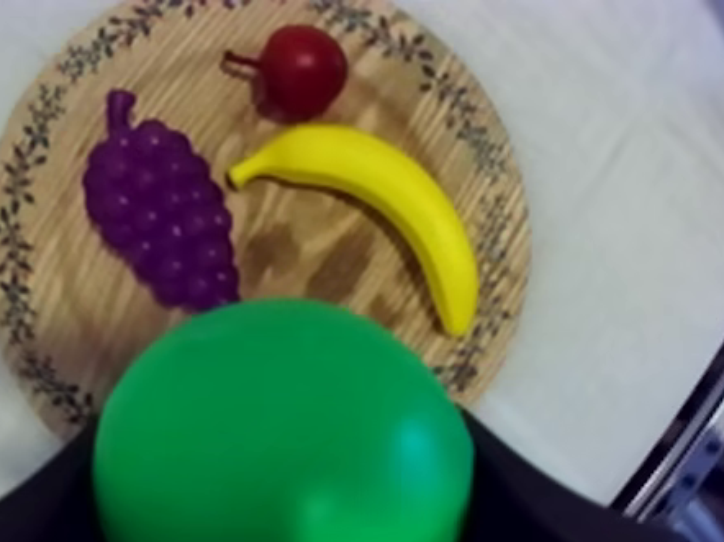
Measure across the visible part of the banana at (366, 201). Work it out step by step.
True size ≈ 13.9 cm
Edge pixels: (275, 139), (478, 278)
Apparent size = √((478 - 275)² + (278 - 139)²) = 246 px
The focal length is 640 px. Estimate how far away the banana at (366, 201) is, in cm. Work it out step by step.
Depth = focal length × true size / apparent size = 640 × 13.9 / 246 = 36.2 cm
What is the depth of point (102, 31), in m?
0.358
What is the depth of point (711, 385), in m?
0.370
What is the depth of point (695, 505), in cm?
36.9
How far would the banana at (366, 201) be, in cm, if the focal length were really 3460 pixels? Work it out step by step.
Depth = focal length × true size / apparent size = 3460 × 13.9 / 246 = 195.5 cm
